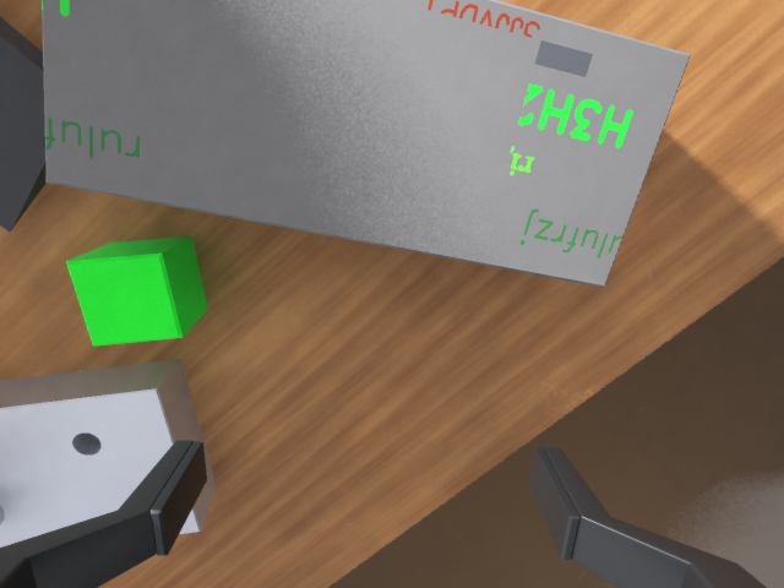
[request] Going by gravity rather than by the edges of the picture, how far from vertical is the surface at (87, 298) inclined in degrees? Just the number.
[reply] 89
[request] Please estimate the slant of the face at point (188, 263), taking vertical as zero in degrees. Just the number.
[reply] 0
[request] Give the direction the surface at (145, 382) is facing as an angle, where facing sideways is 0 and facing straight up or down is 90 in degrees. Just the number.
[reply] 0
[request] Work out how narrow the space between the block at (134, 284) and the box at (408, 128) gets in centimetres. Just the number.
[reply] 1.9
